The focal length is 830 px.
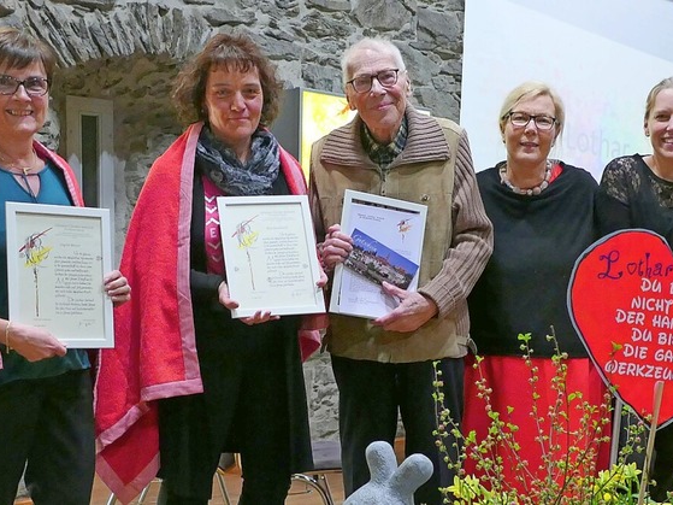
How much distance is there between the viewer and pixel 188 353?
203 centimetres

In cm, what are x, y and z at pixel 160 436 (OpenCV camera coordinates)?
(-45, 47, 212)

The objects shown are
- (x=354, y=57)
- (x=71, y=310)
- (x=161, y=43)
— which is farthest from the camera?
(x=161, y=43)

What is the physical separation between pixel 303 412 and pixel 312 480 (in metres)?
0.69

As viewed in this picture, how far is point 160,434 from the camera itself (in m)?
2.12

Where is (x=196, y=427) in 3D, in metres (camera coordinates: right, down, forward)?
(-0.35, 0.44, 2.08)

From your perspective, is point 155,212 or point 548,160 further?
point 548,160

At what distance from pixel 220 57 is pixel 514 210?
3.03ft

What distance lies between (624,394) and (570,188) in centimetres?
98

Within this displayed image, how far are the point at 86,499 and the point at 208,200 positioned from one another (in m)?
0.76

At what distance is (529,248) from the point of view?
91.7 inches

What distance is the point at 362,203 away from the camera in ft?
7.08

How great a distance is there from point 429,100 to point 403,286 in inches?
112

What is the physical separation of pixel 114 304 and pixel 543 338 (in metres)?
1.16

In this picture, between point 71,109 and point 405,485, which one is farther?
point 71,109

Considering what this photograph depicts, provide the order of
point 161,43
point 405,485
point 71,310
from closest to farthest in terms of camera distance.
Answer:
point 405,485 → point 71,310 → point 161,43

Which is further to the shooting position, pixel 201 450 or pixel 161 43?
pixel 161 43

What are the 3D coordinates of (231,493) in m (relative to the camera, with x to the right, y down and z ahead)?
(-0.48, 1.10, 3.82)

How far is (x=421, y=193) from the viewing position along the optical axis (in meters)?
2.20

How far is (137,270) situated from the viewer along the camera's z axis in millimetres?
2097

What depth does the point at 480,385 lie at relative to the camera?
1.18 m

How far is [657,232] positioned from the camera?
2.28 meters

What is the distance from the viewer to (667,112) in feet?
7.72
